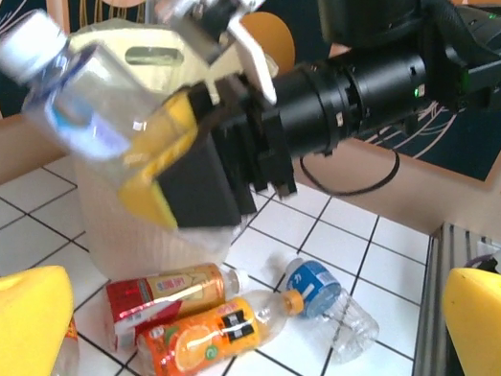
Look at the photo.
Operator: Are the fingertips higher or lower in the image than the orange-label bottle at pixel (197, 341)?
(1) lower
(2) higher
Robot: (2)
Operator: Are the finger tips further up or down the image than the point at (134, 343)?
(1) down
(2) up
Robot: (2)
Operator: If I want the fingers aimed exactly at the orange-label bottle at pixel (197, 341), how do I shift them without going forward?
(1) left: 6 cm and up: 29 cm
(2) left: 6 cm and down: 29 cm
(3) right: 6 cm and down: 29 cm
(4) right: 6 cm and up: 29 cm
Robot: (2)
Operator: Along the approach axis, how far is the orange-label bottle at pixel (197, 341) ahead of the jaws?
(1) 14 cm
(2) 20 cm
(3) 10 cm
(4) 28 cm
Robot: (2)
